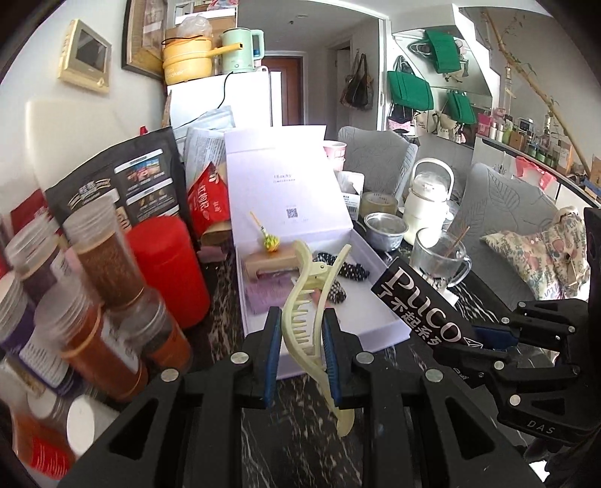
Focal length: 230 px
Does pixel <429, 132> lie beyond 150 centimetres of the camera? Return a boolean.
true
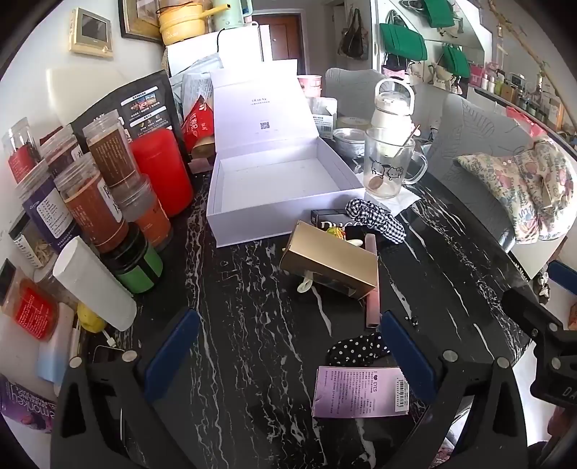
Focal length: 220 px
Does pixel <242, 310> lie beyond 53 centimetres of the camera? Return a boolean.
false
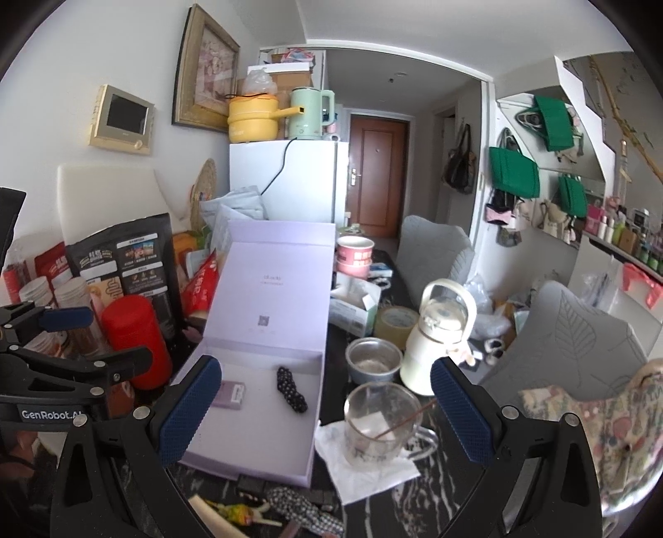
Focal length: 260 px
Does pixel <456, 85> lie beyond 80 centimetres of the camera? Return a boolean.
true
